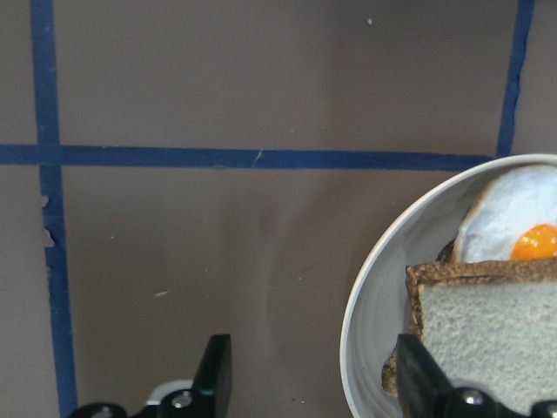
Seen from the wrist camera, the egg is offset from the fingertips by 10.8 cm right.
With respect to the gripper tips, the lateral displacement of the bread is 9.1 cm right.
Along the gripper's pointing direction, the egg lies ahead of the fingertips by 5.9 cm.
